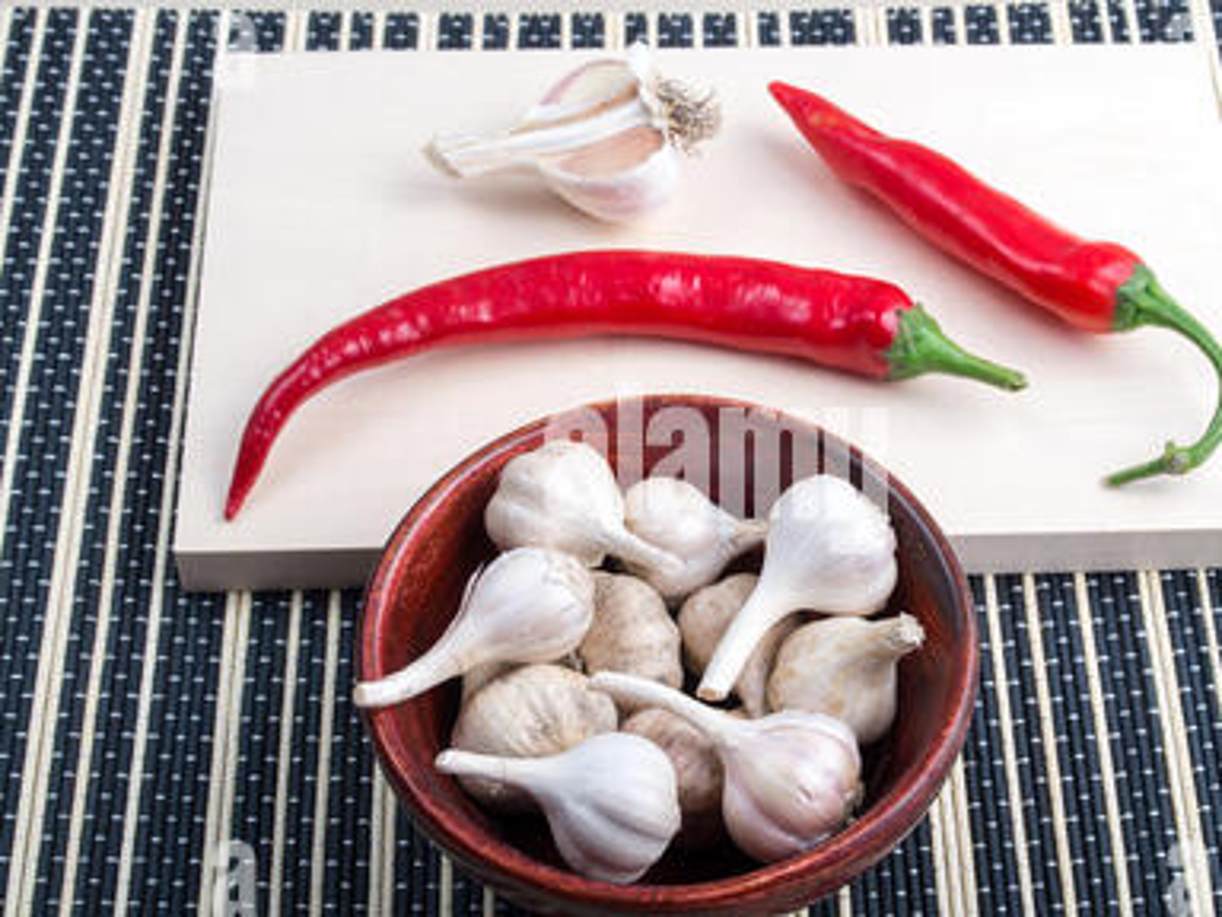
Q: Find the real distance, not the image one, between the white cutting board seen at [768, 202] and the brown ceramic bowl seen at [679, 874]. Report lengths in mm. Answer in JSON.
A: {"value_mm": 165}
